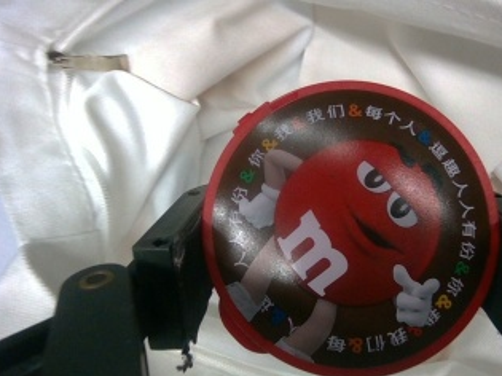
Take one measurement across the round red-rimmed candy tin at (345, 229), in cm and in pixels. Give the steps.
Real span ~ 6.8 cm
Edge pixels: (203, 229), (498, 229)
Span in the image = 498 - 203 = 295 px
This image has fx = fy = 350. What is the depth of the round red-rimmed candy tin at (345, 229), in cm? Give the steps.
Distance = focal length * real span / span in the image = 350 * 6.8 / 295 = 8.1 cm
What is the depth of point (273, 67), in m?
0.215
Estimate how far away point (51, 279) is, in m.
0.119
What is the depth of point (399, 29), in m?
0.202
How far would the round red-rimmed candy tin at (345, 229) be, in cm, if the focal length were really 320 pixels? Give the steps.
Distance = focal length * real span / span in the image = 320 * 6.8 / 295 = 7.4 cm
